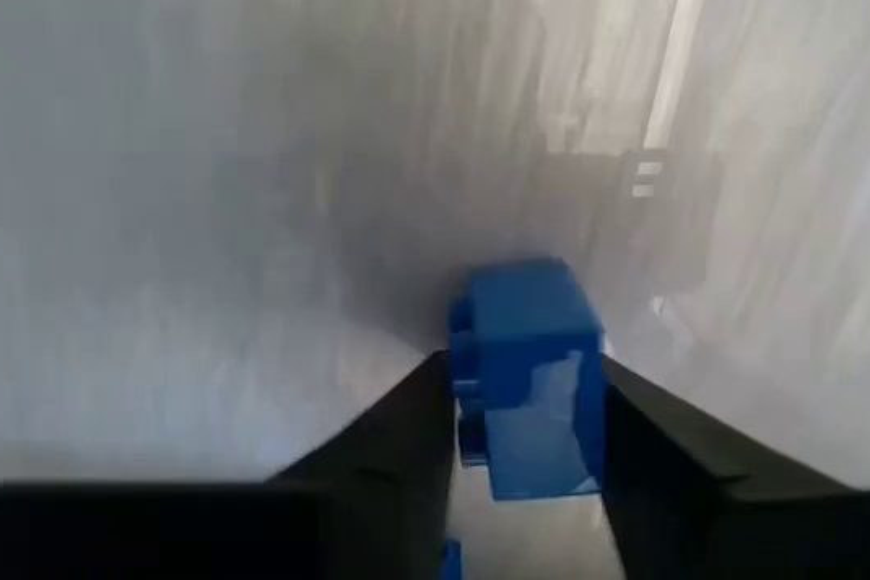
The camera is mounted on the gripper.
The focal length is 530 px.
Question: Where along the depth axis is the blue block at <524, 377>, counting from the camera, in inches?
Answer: Close to 3.3 inches.

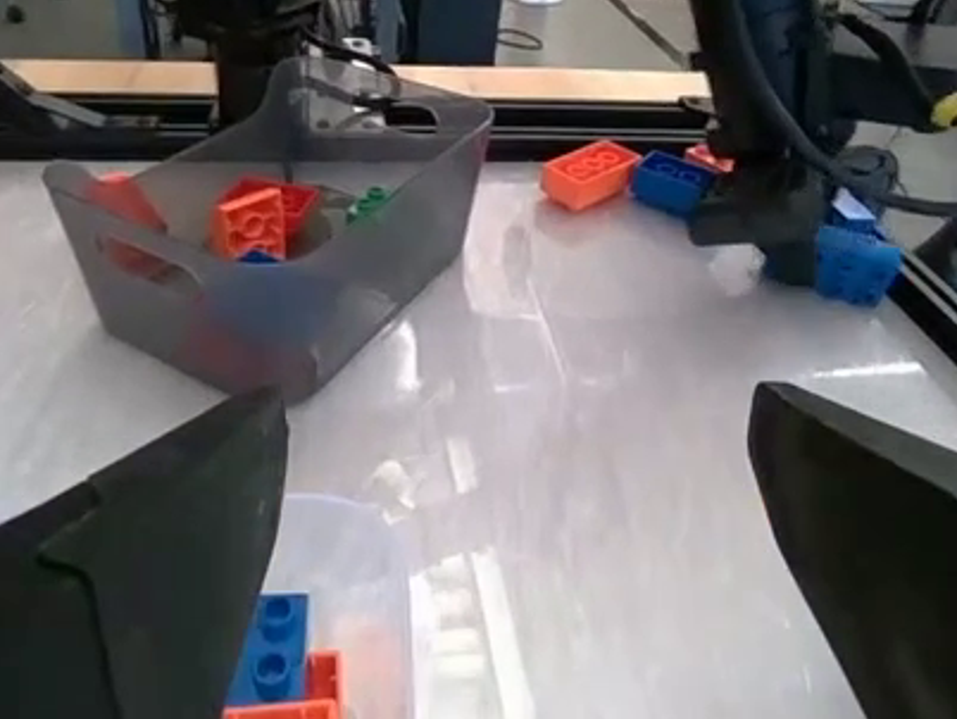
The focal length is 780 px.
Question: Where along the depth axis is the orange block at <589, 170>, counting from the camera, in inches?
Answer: Close to 19.7 inches.

